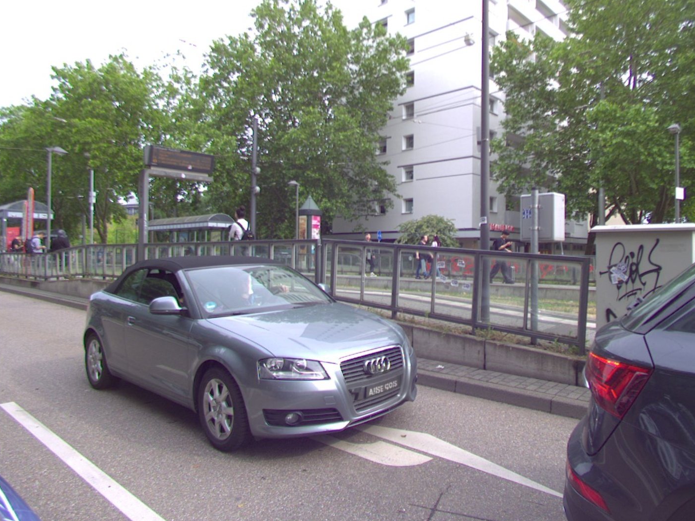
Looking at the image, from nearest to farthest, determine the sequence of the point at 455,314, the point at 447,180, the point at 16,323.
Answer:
the point at 455,314 < the point at 16,323 < the point at 447,180

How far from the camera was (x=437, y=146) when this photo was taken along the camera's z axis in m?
40.7

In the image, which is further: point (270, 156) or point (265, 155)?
point (265, 155)

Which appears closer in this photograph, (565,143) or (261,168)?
(565,143)

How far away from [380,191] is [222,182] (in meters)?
12.1

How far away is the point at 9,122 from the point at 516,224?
52697mm

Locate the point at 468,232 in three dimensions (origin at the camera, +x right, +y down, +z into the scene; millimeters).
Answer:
(9171, -2064, 36596)

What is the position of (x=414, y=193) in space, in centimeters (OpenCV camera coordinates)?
(594, -572, 4255)

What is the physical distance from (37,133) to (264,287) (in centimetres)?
5516

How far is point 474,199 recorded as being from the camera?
3880cm

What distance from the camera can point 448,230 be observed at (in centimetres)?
3360

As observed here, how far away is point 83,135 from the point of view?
39.7 metres

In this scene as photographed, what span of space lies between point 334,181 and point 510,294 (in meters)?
24.8

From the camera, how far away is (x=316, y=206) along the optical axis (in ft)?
119

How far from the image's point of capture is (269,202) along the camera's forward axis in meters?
49.1

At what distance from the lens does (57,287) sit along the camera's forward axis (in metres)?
15.9

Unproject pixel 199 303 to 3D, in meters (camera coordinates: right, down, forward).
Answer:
(-1.24, 0.36, 4.33)

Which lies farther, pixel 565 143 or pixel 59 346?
pixel 565 143

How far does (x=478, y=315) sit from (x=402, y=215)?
37.7m

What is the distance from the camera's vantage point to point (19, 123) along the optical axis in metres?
54.0

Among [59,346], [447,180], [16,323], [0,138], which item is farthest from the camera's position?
[0,138]

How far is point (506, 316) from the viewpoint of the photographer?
20.8 ft

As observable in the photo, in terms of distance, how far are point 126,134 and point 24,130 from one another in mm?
20452
